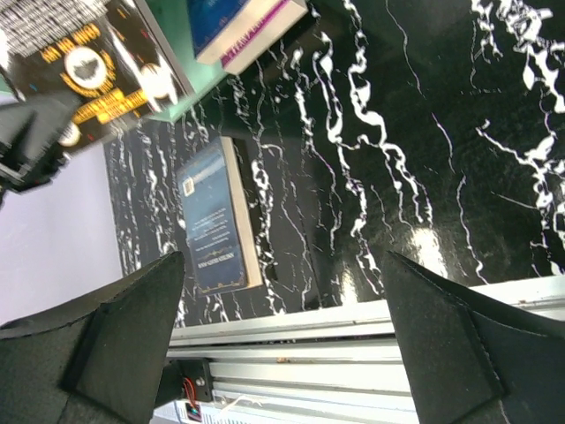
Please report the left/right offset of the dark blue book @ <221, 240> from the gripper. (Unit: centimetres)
left 8.9 cm

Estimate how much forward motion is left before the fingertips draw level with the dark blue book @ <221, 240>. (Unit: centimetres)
approx. 20.7 cm

